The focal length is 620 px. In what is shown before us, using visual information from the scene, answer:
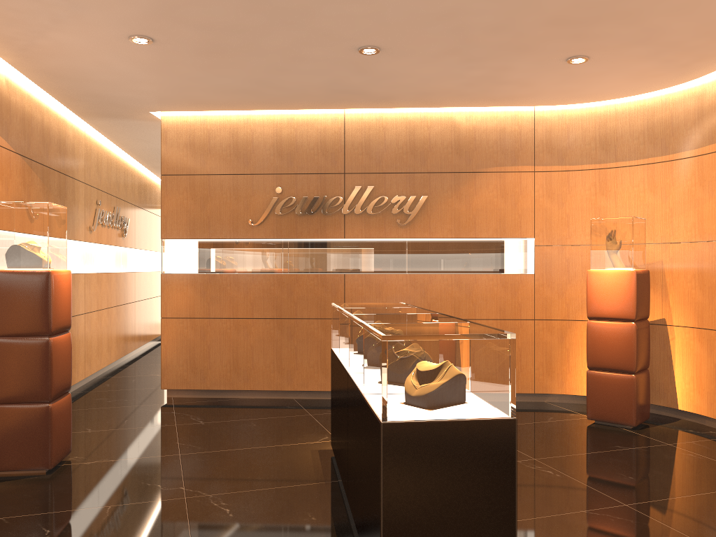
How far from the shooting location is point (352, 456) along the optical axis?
3.63 m

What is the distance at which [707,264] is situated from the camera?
19.3 ft

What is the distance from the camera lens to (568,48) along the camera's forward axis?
5076 millimetres

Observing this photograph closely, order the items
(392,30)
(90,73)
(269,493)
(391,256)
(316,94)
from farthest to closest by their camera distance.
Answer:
1. (391,256)
2. (316,94)
3. (90,73)
4. (392,30)
5. (269,493)

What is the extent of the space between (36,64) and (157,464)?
3.63 meters

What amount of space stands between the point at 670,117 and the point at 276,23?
4135 mm

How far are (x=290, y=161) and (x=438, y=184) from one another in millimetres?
1718

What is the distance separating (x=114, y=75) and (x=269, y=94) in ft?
4.92

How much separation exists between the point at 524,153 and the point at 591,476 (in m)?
3.75

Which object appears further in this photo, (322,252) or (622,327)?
(322,252)

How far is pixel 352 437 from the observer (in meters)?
3.63

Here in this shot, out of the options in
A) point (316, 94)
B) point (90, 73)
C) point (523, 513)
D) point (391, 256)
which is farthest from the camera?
point (391, 256)

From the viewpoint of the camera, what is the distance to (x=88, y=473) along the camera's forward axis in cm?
458

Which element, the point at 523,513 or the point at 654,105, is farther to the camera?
the point at 654,105

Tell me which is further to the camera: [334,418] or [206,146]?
[206,146]

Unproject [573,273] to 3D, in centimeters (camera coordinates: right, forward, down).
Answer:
(240, 689, 5)

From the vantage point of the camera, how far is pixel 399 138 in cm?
706

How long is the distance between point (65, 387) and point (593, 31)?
4.88m

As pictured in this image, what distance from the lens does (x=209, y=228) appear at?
23.6 feet

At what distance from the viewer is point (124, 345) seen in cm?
993

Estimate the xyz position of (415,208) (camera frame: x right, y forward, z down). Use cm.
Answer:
(65, 699, -67)

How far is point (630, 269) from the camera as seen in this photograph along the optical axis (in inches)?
229

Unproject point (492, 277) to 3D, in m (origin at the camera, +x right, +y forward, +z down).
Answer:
(1.52, 7.00, 0.11)
